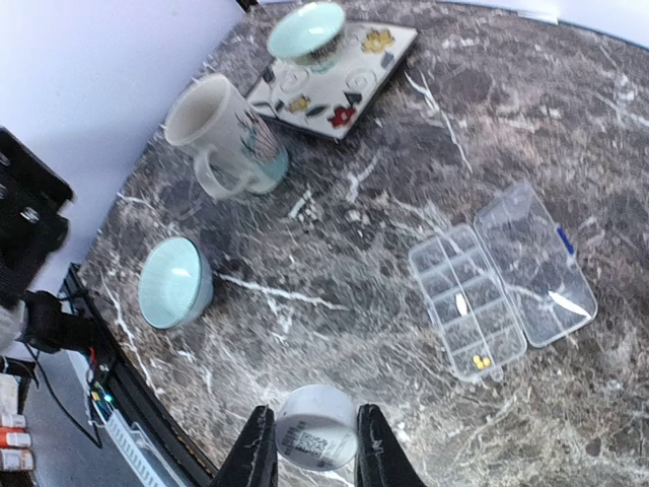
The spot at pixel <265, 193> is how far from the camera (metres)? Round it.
0.43

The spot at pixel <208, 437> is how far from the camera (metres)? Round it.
0.35

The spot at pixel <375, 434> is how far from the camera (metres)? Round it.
0.08

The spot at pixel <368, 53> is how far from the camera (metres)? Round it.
0.43

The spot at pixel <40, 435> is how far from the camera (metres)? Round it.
0.52

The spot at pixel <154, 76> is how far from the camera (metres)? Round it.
0.61

